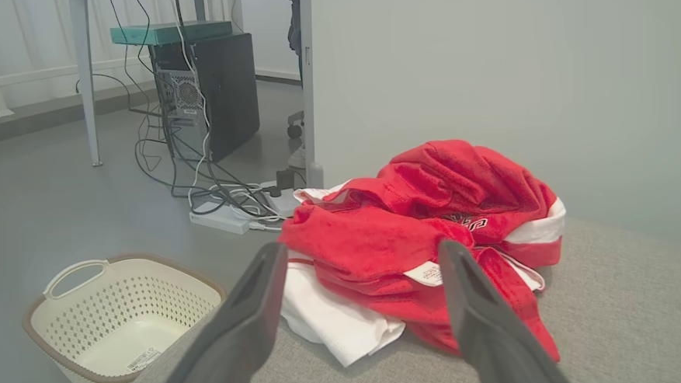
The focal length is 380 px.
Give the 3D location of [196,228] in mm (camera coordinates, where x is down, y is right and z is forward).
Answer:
(117, -446, 1221)

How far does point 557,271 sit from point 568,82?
0.445 m

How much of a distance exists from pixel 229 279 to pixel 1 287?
0.592 metres

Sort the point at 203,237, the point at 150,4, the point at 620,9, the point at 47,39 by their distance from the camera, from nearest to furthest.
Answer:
1. the point at 620,9
2. the point at 203,237
3. the point at 47,39
4. the point at 150,4

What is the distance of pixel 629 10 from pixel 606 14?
0.106 ft

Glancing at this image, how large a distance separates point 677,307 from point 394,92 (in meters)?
0.622

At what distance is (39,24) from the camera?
2232mm

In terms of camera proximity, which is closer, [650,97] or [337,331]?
[337,331]

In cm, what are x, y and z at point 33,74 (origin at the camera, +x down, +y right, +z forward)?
(-64.4, -170.2, 224.7)

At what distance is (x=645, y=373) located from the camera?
23.2cm

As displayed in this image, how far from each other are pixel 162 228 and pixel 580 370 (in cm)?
122.3

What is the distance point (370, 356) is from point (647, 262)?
309 millimetres

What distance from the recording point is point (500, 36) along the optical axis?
0.676 metres

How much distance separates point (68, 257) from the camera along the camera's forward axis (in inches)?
43.30

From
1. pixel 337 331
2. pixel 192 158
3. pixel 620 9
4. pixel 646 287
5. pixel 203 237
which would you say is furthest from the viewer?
pixel 192 158

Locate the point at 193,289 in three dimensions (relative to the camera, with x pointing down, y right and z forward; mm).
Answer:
(191, -283, 745)

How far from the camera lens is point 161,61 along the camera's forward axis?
1441mm

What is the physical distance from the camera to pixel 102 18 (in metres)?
2.353

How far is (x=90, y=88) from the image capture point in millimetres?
1512

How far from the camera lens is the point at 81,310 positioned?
28.98 inches

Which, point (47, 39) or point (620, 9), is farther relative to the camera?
point (47, 39)

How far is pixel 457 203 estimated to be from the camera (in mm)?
324
